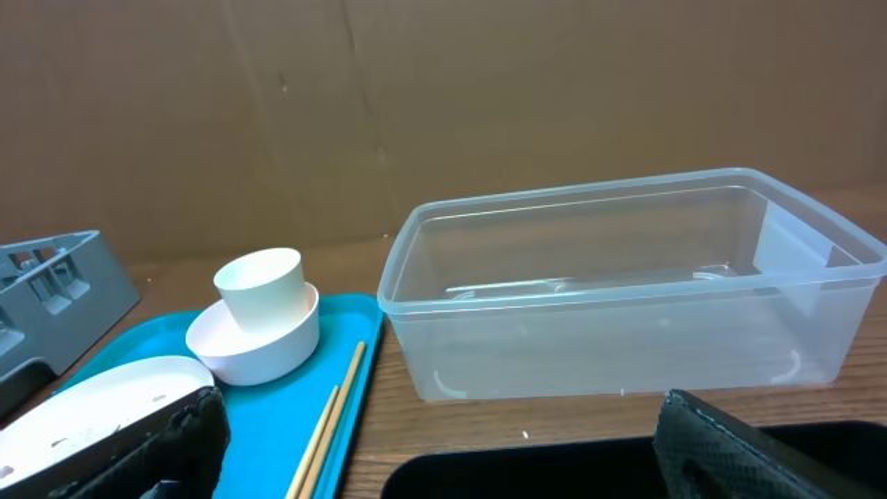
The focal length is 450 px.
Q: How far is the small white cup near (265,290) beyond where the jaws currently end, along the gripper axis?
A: 25 centimeters or so.
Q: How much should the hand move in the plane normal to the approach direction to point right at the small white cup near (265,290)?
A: To line the gripper up with the small white cup near (265,290) in its own frame, it should move 15 centimeters left and 12 centimeters down.
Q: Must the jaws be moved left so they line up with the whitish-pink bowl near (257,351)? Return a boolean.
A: true
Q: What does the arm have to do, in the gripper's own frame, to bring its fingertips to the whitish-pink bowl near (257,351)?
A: Go 15 centimeters left, 16 centimeters down and 22 centimeters forward.
